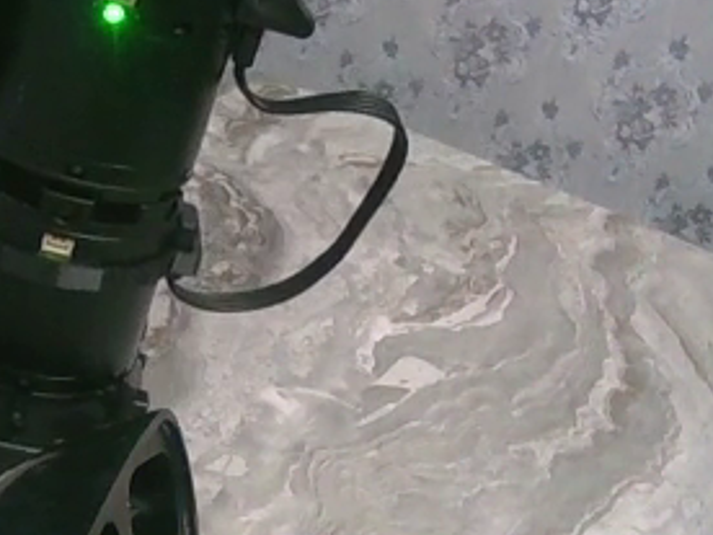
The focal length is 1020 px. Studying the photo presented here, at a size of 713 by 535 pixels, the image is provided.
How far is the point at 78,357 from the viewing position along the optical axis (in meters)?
0.247

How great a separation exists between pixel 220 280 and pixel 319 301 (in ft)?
0.158

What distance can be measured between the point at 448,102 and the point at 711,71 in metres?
0.169

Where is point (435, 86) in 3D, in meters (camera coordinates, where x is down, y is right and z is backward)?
(-0.122, 0.053, -0.733)

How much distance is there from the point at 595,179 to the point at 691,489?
314mm

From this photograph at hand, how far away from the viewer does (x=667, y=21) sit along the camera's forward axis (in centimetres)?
67.0

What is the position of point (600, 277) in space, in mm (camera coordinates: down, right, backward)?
(7, 135, -582)

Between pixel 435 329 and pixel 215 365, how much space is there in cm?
11.9

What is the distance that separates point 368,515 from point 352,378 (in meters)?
0.080

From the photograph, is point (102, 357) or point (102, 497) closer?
point (102, 497)

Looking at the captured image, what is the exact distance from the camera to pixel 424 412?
45.0 centimetres

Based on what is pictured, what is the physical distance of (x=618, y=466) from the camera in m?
0.456

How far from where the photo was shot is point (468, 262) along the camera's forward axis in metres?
0.558

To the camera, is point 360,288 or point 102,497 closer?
point 102,497

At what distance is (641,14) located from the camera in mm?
672

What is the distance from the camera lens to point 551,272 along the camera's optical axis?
0.573 metres

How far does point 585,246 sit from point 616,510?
20.8 cm

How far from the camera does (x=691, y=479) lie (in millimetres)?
462

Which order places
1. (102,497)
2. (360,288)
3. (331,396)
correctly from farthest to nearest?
(360,288) > (331,396) > (102,497)

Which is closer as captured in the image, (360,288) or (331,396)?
(331,396)

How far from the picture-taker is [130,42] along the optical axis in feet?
0.690

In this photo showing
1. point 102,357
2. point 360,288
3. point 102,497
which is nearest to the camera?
point 102,497

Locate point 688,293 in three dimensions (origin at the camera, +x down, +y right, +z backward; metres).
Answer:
(0.016, 0.187, -0.595)
